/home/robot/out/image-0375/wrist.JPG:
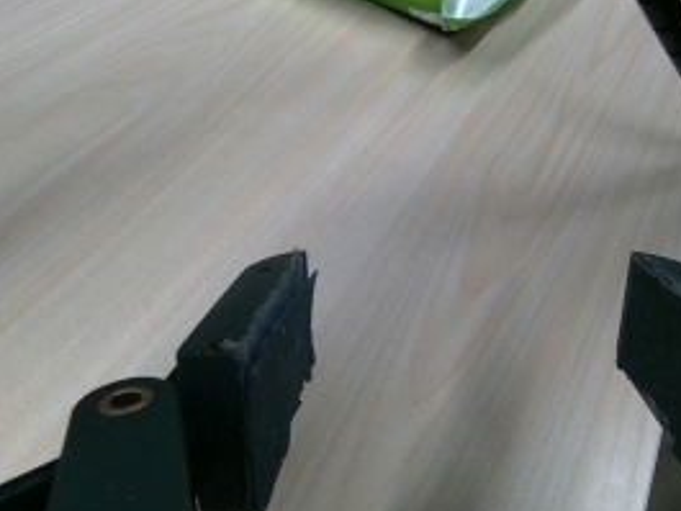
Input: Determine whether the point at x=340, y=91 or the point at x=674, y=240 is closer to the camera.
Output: The closer one is the point at x=674, y=240.
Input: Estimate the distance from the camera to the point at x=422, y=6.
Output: Somewhere near 26.9 cm.
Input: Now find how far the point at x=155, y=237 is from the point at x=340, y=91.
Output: They're about 10.5 cm apart.
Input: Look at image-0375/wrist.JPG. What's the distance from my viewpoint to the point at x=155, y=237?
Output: It's roughly 20.4 cm from the lens.
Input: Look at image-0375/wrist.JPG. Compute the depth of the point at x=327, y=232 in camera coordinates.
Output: It's about 20.2 cm away.
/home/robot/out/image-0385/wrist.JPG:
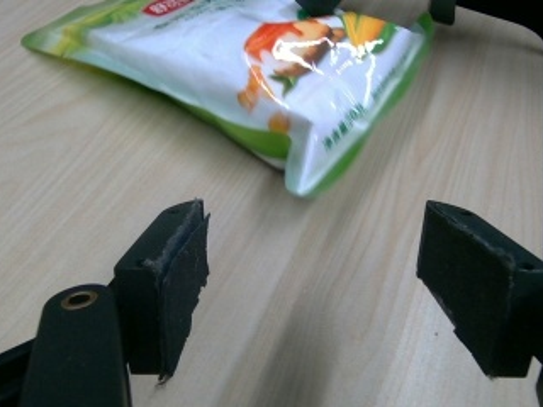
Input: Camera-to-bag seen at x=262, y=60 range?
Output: I'd estimate 17.1 cm.
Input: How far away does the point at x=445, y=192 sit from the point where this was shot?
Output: The depth is 18.3 cm.
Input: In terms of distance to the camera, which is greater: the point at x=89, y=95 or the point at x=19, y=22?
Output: The point at x=19, y=22, I'd say.
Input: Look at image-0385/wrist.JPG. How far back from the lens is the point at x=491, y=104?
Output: 22.9 cm from the camera.
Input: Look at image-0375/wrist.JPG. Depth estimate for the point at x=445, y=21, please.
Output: About 25.5 cm from the camera.
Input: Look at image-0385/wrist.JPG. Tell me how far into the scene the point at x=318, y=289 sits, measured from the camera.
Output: About 14.9 cm from the camera.
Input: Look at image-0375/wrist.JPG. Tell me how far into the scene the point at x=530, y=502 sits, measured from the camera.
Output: Estimated at 14.2 cm.
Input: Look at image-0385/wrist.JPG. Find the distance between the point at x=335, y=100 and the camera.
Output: About 16.6 cm from the camera.
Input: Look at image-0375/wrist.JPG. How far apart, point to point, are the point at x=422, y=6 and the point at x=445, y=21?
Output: That's roughly 2.1 cm.
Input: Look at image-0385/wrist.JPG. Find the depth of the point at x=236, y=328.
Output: Roughly 13.8 cm from the viewpoint.
